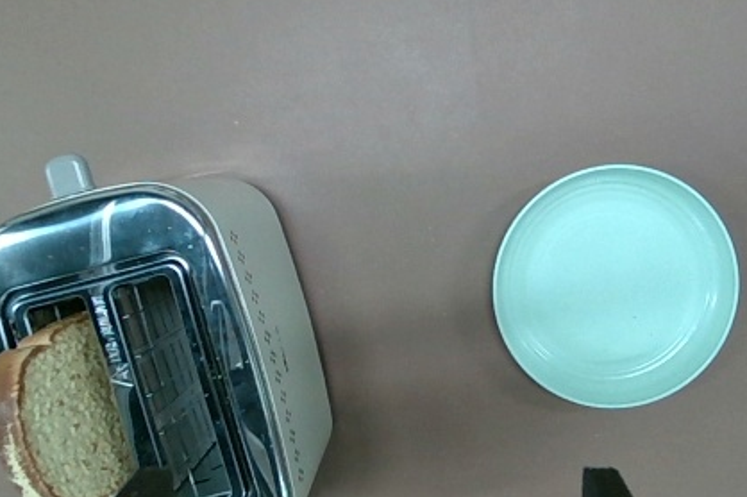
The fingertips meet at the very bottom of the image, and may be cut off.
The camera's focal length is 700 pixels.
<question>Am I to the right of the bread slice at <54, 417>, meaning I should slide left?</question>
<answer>Yes</answer>
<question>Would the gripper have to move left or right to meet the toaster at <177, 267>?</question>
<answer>Left, judging by the image.</answer>
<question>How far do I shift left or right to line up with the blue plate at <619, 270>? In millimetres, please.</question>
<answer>It's 171 mm to the right.</answer>
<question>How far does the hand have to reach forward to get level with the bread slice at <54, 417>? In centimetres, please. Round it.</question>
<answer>Something like 21 cm.</answer>
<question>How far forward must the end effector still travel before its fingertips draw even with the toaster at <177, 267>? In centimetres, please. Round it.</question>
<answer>I'd say 23 cm.</answer>
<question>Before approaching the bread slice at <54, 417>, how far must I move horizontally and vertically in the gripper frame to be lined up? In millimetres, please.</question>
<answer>The gripper should go 193 mm to the left and 64 mm down.</answer>
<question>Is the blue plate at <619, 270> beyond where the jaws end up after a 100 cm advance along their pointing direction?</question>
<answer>No</answer>
